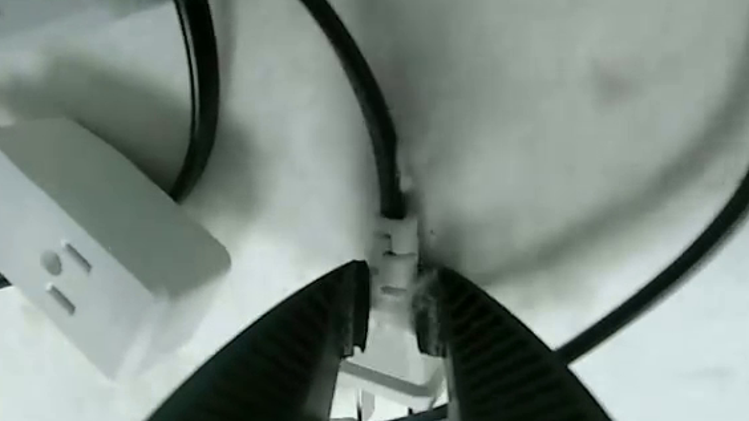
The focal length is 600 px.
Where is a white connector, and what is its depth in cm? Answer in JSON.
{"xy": [80, 231], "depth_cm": 10.6}
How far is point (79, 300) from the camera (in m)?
0.11
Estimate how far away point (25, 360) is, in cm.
18.1
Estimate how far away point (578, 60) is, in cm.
9.5
